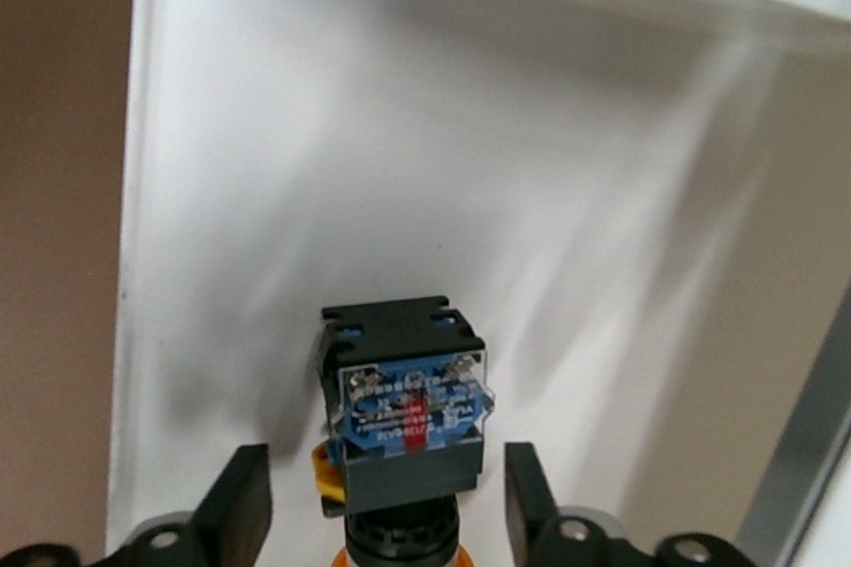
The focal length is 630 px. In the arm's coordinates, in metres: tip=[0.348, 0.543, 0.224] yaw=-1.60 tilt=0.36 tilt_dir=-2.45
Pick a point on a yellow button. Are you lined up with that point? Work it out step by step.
Yellow button: pixel (402, 467)
Going straight down, the gripper lands at: (385, 470)
Offset right in the image: about 0.003 m
Offset up in the image: about 0.009 m
Image right, in the arm's axes = (cos(yaw), sin(yaw)) = (cos(-1.60), sin(-1.60)) = (-0.029, -1.000)
Image up, in the arm's axes = (-sin(yaw), cos(yaw)) = (1.000, -0.029)
Move = offset right * image right + offset up * image up = 0.003 * (-0.029, -1.000) + 0.009 * (1.000, -0.029) = (0.009, -0.003) m
Target = tip + move = (0.348, 0.543) + (0.009, -0.003) = (0.357, 0.540) m
Length of the move = sqrt(0.009^2 + (-0.003)^2) = 0.009 m
Lined up (within 0.02 m)? 0.009 < 0.02, so yes
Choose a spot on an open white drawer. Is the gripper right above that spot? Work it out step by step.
Open white drawer: pixel (231, 96)
Going straight down, the gripper lands at: (385, 470)
Offset right in the image: about -0.028 m
Offset up in the image: about 0.095 m
Image right, in the arm's axes = (cos(yaw), sin(yaw)) = (cos(-1.60), sin(-1.60)) = (-0.029, -1.000)
Image up, in the arm's axes = (-sin(yaw), cos(yaw)) = (1.000, -0.029)
Move = offset right * image right + offset up * image up = -0.028 * (-0.029, -1.000) + 0.095 * (1.000, -0.029) = (0.096, 0.025) m
Target = tip + move = (0.348, 0.543) + (0.096, 0.025) = (0.444, 0.568) m
Length of the move = sqrt(0.096^2 + 0.025^2) = 0.099 m
Lined up (within 0.02 m)? 0.099 >= 0.02, so no
